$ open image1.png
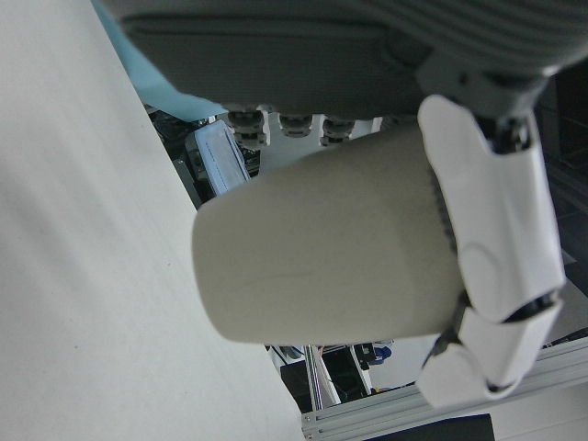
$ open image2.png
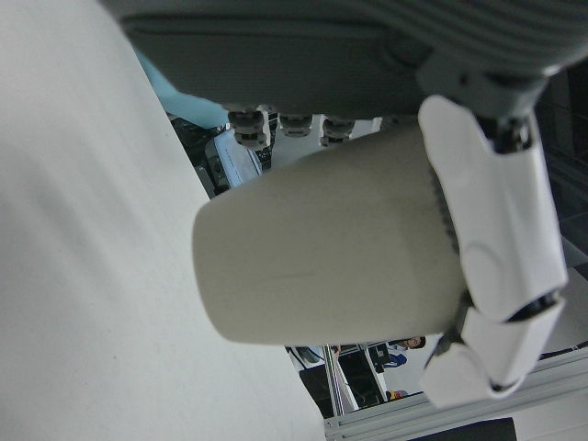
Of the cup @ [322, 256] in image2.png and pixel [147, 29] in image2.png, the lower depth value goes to pixel [147, 29] in image2.png.
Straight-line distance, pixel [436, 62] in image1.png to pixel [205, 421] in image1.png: 398 mm.
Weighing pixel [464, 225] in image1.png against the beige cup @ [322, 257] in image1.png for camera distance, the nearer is pixel [464, 225] in image1.png.
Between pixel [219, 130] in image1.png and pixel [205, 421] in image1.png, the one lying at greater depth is pixel [219, 130] in image1.png.
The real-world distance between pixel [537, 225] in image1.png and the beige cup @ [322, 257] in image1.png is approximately 51 mm.
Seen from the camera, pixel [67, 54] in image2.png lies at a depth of 329 mm.
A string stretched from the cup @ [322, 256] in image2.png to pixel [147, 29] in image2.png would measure 64 mm.
